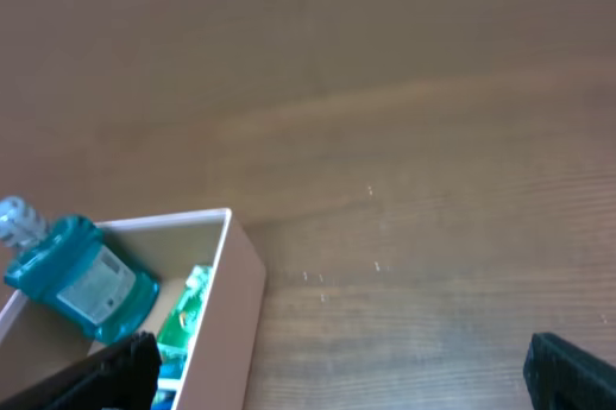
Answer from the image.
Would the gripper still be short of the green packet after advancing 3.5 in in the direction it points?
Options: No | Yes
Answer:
Yes
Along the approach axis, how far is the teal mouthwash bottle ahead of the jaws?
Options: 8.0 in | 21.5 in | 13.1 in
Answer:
8.0 in
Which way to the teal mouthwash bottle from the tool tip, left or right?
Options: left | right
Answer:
left
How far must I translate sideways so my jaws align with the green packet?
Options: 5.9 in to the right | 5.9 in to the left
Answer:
5.9 in to the left
